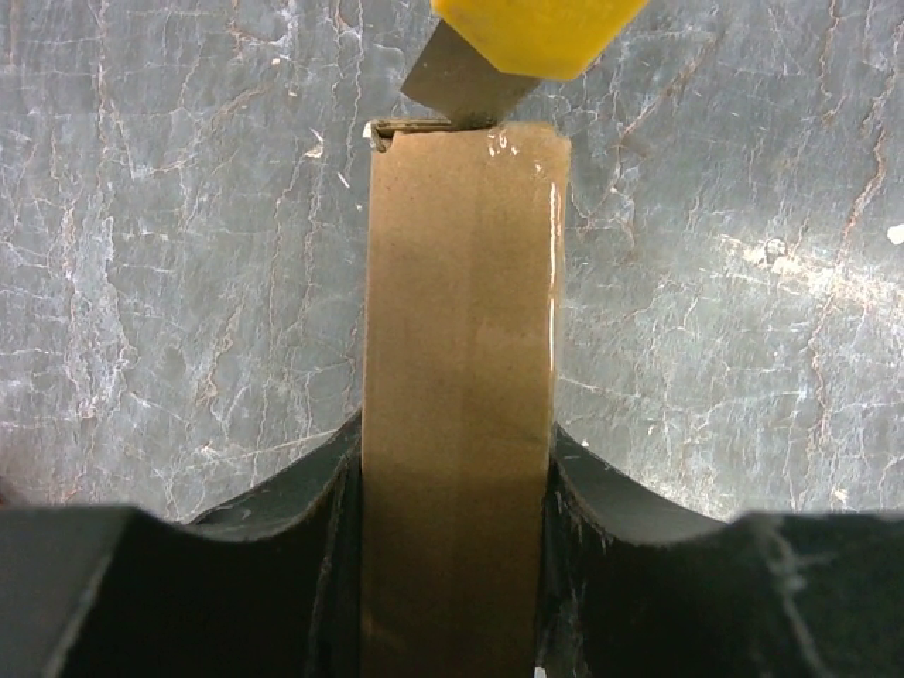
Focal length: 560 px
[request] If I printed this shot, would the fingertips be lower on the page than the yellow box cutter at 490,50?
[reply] yes
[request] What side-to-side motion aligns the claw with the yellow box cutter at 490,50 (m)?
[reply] right by 0.006 m
